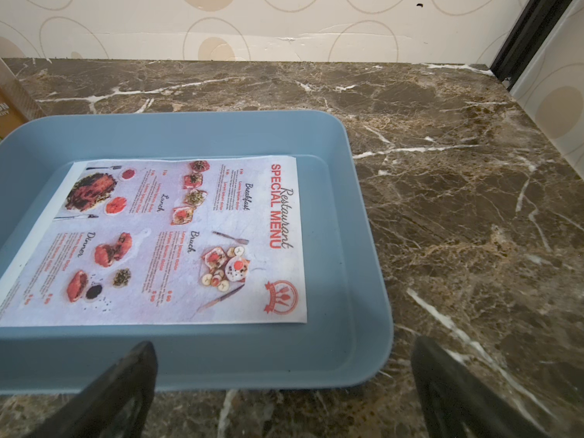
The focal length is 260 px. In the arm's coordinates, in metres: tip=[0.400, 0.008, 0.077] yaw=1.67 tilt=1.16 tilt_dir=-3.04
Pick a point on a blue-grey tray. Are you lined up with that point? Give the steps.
Blue-grey tray: at (195, 134)
Spot straight below the gripper: (286, 379)
Offset right in the picture ≈ -0.081 m
Offset up in the picture ≈ 0.170 m
Picture right, in the arm's axes = (cos(yaw), sin(yaw)) = (cos(1.67), sin(1.67)) = (-0.099, 0.995)
Picture up, in the arm's axes = (-sin(yaw), cos(yaw)) = (-0.995, -0.099)
Move = offset right · picture right + offset up · picture up = -0.081 · (-0.099, 0.995) + 0.170 · (-0.995, -0.099) = (-0.161, -0.097) m
Target = tip + move = (0.400, 0.008) + (-0.161, -0.097) = (0.239, -0.089) m
Distance to move = √((-0.161)² + (-0.097)²) = 0.188 m
Lined up (within 0.02 m)? 0.188 ≥ 0.02, so no
